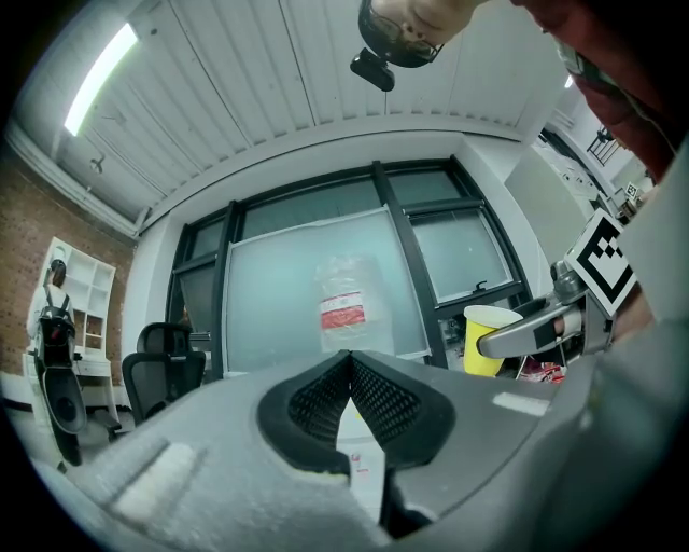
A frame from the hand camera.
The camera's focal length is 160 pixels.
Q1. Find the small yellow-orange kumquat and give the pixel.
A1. I can't see the small yellow-orange kumquat here.

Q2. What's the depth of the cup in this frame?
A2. 14.3 cm

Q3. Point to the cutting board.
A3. I don't see the cutting board anywhere in the frame.

